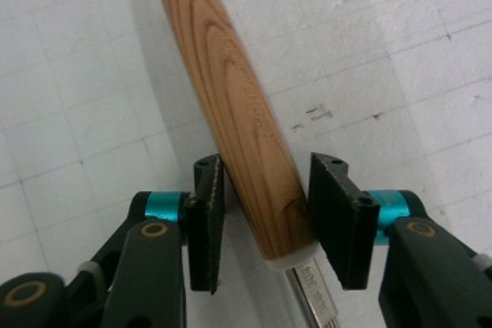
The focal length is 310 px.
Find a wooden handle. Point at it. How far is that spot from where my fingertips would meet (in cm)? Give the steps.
Where the fingertips would meet: pixel (259, 184), depth ~ 11.2 cm
Wooden handle: pixel (249, 141), depth ~ 9.0 cm
Ahead = object depth - fingertip depth = 9.0 - 11.2 = -2.2 cm
Right of the fingertips ~ -0.5 cm
Down from the fingertips ~ -1.4 cm
Distance = sqrt(ahead**2 + right**2 + down**2) = sqrt((-2.2)**2 + (-0.5)**2 + (-1.4)**2) = 2.7 cm
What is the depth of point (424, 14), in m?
0.11
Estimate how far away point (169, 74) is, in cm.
11.2
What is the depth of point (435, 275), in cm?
5.3
